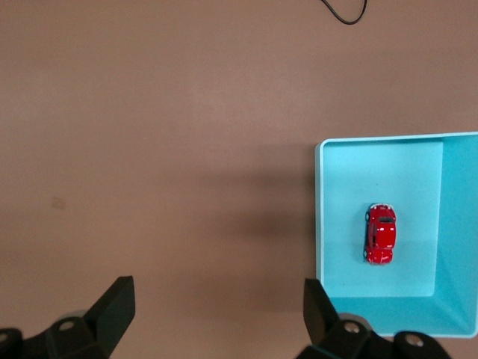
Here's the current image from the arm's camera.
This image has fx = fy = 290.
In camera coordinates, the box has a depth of 447 millimetres.
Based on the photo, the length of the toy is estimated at 107 millimetres.
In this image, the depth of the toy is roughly 493 millimetres.
